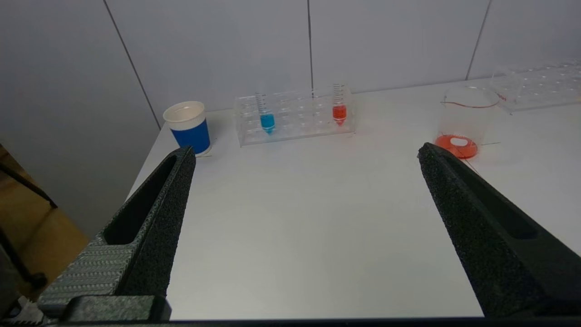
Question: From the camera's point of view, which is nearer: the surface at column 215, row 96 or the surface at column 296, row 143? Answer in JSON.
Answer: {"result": "surface at column 296, row 143"}

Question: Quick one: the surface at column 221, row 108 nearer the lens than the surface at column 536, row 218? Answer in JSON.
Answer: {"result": false}

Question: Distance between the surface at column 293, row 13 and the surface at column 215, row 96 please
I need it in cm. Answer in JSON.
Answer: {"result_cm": 26.8}

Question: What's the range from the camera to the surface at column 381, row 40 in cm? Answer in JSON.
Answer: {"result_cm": 65.4}

